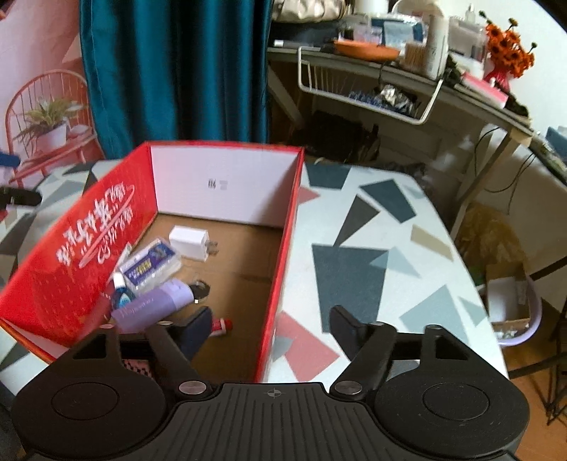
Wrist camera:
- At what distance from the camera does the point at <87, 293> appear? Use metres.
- approx. 0.247 m
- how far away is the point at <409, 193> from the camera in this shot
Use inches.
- approx. 19.6 in
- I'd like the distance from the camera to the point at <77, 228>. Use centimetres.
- approx. 22.6 cm
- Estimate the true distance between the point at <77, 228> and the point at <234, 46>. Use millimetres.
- approx. 542 mm
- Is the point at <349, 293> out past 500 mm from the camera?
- no
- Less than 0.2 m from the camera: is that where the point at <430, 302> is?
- no
